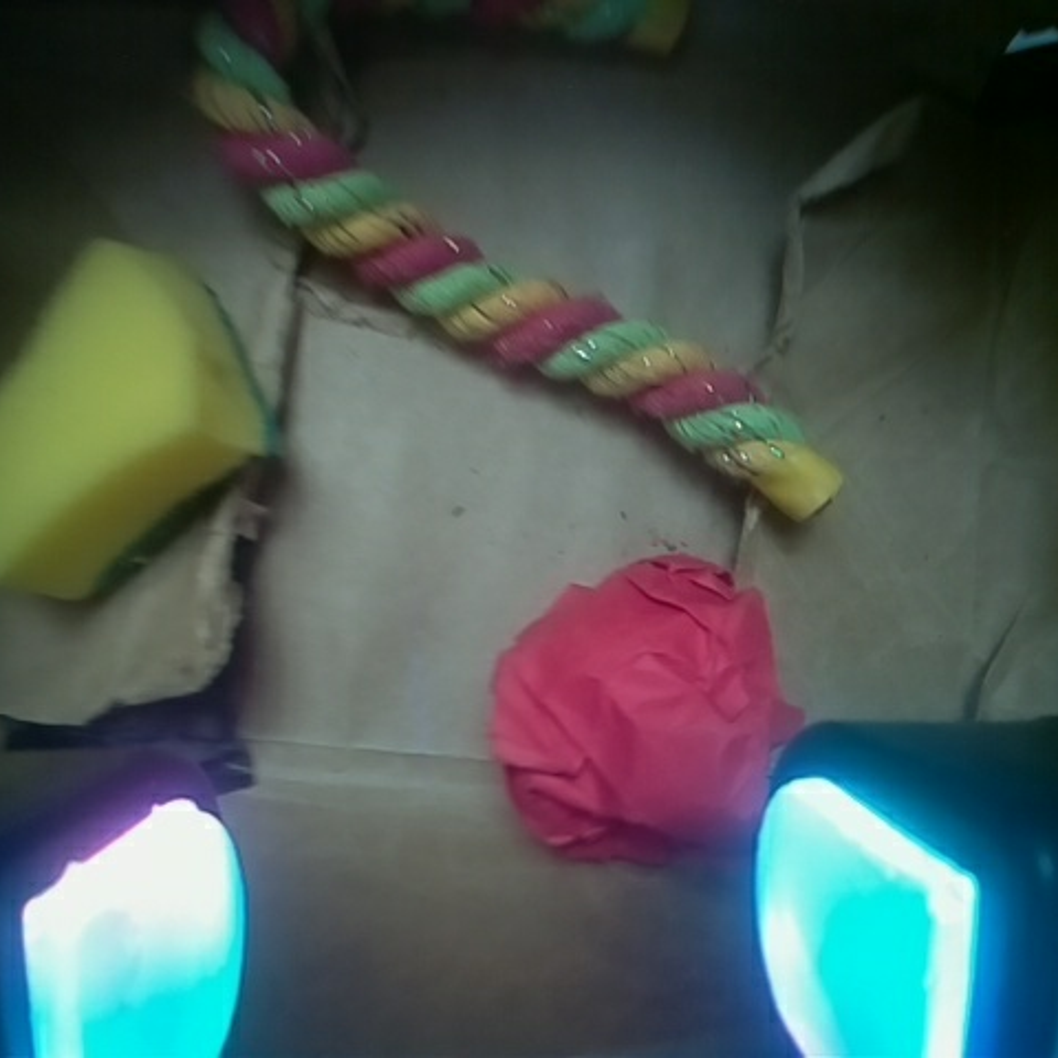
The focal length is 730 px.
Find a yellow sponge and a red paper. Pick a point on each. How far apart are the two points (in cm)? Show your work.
Yellow sponge: at (98, 422), depth ≈ 11.7 cm
Red paper: at (638, 702), depth ≈ 11.6 cm
Offset across the image ≈ 9.9 cm
Depth offset = 11.7 - 11.6 = 0.1 cm
Straight-line distance = sqrt(offset across the image^2 + depth offset^2) = sqrt(9.9^2 + 0.1^2) = 9.9 cm
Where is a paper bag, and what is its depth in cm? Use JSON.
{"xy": [463, 508], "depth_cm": 15.8}
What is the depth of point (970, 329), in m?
0.156
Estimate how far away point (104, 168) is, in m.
0.156
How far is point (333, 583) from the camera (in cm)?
15.4
